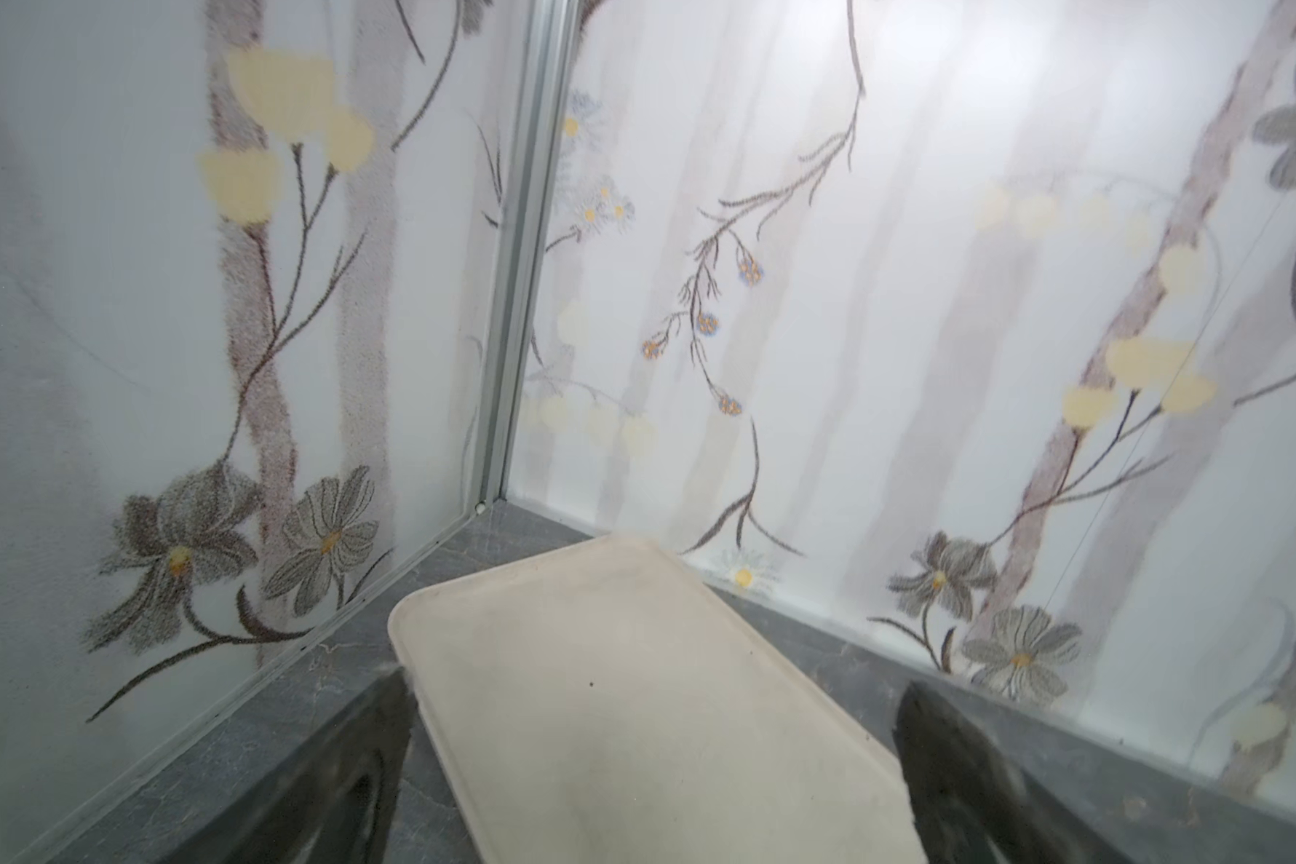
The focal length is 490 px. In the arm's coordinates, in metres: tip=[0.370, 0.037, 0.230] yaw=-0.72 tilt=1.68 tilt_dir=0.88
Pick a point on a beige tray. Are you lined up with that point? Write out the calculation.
Beige tray: pixel (633, 734)
Spot straight below the gripper: below the picture
Offset right in the picture: about 0.049 m
Offset up in the picture: about 0.179 m
Picture right, in the arm's axes = (cos(yaw), sin(yaw)) = (cos(-0.72), sin(-0.72)) = (0.752, -0.659)
Picture up, in the arm's axes = (-sin(yaw), cos(yaw)) = (0.659, 0.752)
Move = offset right * picture right + offset up * picture up = 0.049 * (0.752, -0.659) + 0.179 * (0.659, 0.752) = (0.155, 0.102) m
Target = tip + move = (0.370, 0.037) + (0.155, 0.102) = (0.525, 0.139) m
Length of the move = sqrt(0.155^2 + 0.102^2) = 0.186 m
Lined up (within 0.02 m)? 0.186 >= 0.02, so no
